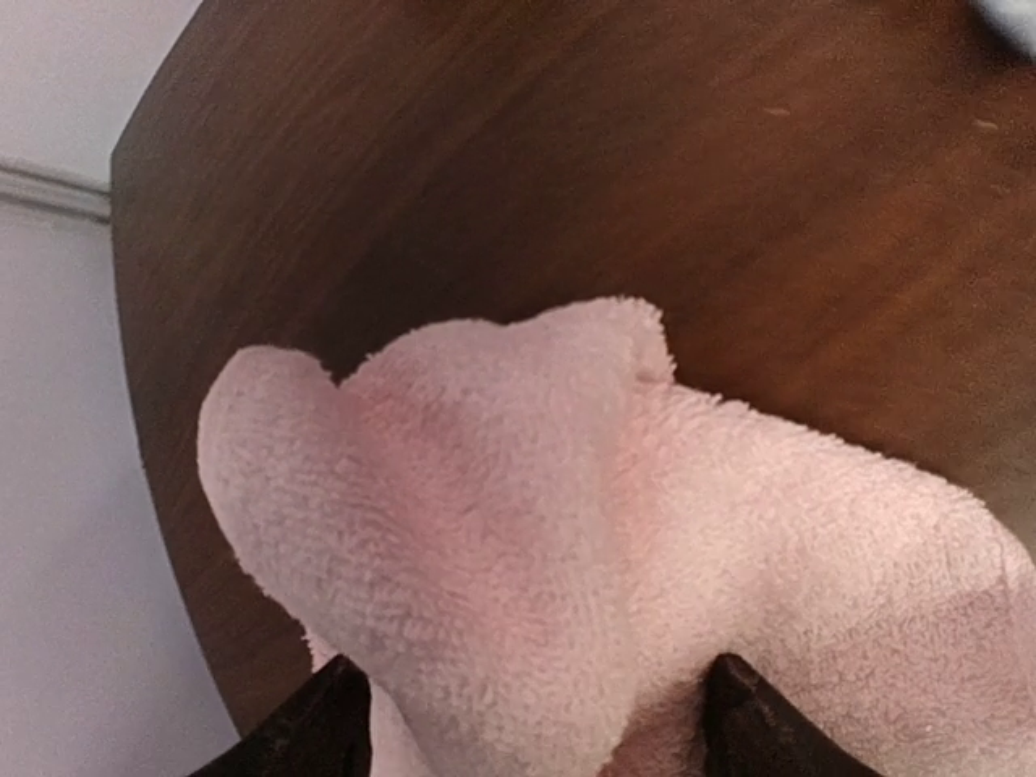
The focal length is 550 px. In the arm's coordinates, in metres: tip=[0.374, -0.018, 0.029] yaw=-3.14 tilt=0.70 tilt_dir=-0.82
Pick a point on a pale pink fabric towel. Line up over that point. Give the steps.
Pale pink fabric towel: at (530, 526)
Spot straight below the gripper: (538, 687)
Offset right in the image ~ 0.007 m
Offset up in the image ~ 0.034 m
Image right, in the arm's axes = (cos(yaw), sin(yaw)) = (cos(-3.14), sin(-3.14)) = (-1.000, -0.002)
Image up, in the arm's axes = (-sin(yaw), cos(yaw)) = (0.002, -1.000)
Move = offset right * image right + offset up * image up = 0.007 * (-1.000, -0.002) + 0.034 * (0.002, -1.000) = (-0.007, -0.034) m
Goal = tip + move = (0.374, -0.018) + (-0.007, -0.034) = (0.367, -0.052) m
Distance to move = sqrt((-0.007)**2 + (-0.034)**2) = 0.035 m
Already lined up (within 0.02 m)? 0.035 >= 0.02, so no
